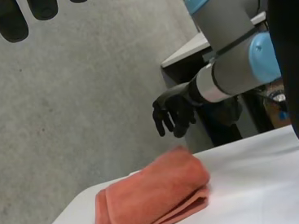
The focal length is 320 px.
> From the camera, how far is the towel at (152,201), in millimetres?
576 mm
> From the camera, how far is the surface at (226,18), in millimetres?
441 mm
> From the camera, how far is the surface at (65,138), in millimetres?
952 mm
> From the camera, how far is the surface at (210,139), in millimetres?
1996 mm
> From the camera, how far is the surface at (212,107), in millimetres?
562 mm
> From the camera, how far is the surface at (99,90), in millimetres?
1195 mm
